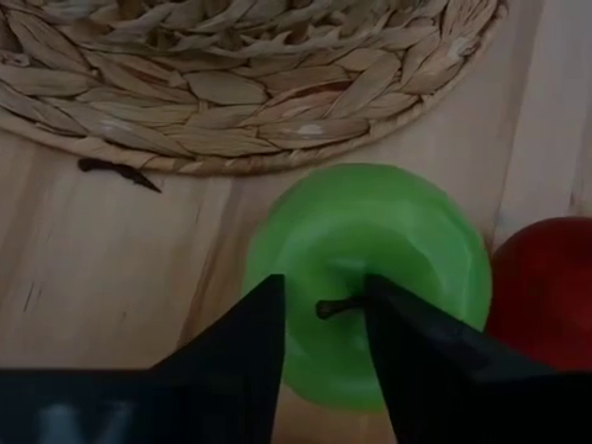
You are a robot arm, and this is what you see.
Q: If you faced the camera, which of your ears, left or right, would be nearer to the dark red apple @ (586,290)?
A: left
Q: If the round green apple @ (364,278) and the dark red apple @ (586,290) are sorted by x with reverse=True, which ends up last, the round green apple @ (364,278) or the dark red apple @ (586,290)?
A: the round green apple
